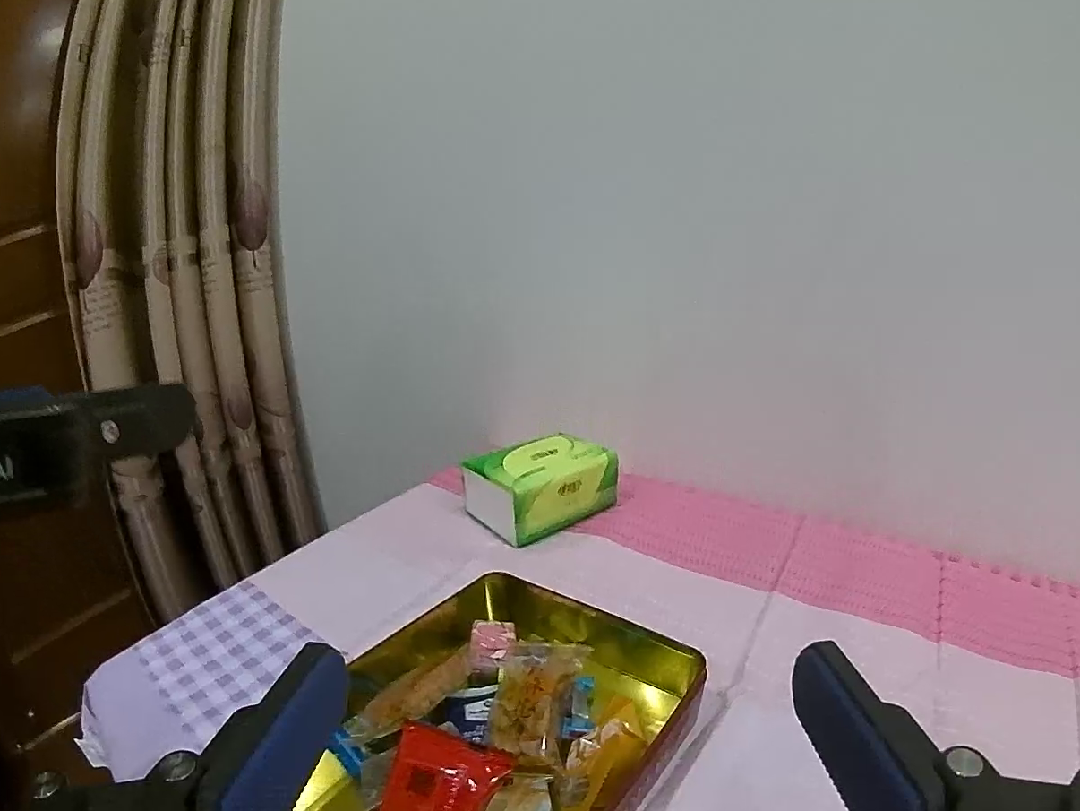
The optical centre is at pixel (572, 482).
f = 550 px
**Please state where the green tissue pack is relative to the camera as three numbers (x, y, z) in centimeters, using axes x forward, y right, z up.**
(50.5, -3.7, 0.0)

